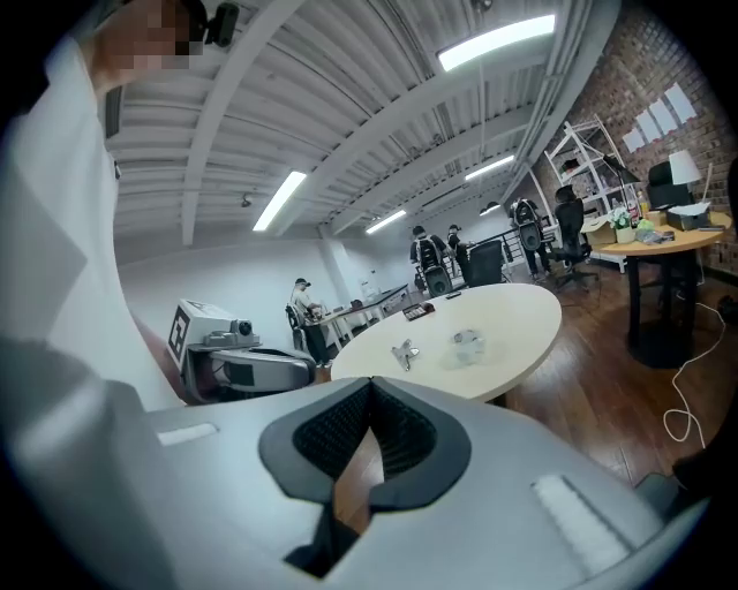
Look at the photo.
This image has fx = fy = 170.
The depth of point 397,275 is 5.20 m.
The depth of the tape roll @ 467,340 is 0.43 m.
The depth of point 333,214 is 4.06 m.
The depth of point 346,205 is 3.82 m.
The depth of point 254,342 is 0.19 m.
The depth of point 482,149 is 2.70 m.
